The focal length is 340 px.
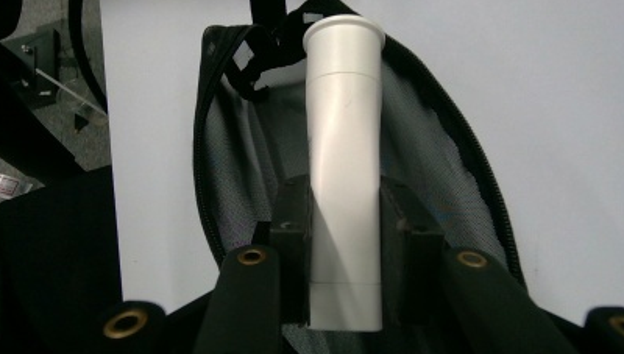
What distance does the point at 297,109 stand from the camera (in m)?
0.205

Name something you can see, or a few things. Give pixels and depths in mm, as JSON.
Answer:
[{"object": "white plastic tube", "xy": [342, 131], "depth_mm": 102}]

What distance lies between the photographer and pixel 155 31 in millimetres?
237

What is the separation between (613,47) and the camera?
0.206m

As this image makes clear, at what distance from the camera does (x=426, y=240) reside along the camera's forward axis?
0.072 metres

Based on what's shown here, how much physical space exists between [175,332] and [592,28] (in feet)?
0.913

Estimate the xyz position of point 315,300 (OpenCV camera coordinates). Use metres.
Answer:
(0.001, 0.031, 0.086)

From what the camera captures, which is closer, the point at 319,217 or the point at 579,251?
the point at 319,217

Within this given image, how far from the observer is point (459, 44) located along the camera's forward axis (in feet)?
0.706

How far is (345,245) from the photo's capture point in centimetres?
8.9

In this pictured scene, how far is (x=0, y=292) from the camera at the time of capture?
0.244 meters

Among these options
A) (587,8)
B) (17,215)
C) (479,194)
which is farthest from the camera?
(17,215)

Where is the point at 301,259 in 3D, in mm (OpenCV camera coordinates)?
(-2, 18, 74)

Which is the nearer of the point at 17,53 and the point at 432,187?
the point at 432,187

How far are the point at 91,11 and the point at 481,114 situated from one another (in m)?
1.279

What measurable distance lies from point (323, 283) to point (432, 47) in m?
0.184

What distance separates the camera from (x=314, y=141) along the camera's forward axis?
0.107 metres

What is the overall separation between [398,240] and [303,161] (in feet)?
0.395
